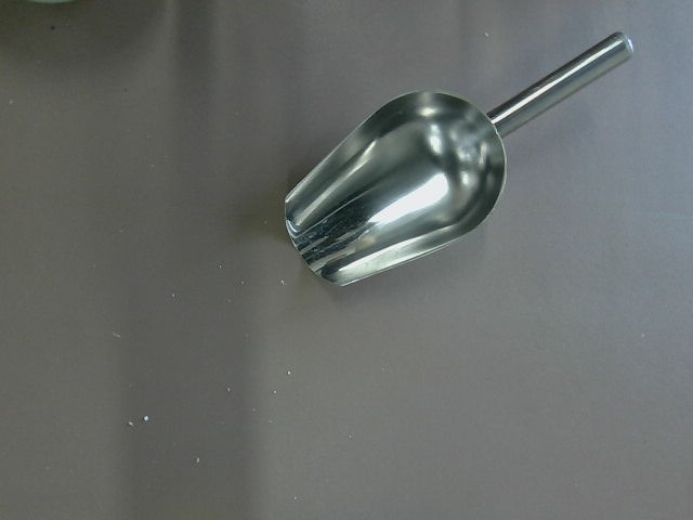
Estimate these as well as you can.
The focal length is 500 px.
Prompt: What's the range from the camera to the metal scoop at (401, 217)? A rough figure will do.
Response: I'd estimate 33cm.

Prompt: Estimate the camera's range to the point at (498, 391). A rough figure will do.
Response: It's roughly 35cm from the lens.

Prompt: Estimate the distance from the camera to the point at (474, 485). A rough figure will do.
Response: Its depth is about 35cm.

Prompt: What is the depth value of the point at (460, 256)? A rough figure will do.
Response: Around 35cm.

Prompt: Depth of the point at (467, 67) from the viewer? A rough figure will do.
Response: Roughly 35cm.

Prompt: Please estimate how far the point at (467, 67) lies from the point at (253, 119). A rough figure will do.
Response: My estimate is 15cm.

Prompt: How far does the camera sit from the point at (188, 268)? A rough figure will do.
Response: 35cm.

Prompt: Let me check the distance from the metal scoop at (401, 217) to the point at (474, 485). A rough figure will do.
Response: About 20cm.

